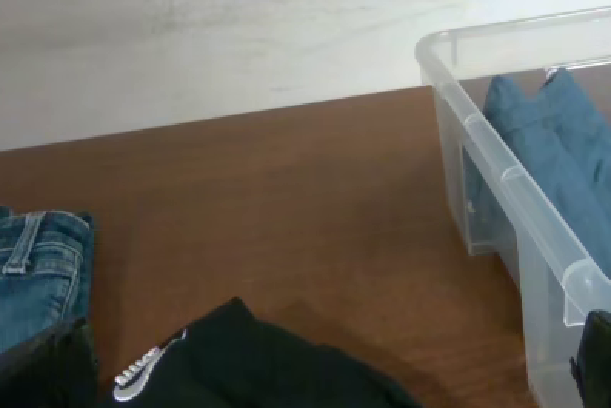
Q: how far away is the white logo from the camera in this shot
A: 23.3 cm
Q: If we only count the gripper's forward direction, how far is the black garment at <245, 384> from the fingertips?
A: 9.7 cm
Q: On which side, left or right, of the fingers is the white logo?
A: left
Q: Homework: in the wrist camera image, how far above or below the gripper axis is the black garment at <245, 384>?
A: down by 12.7 cm
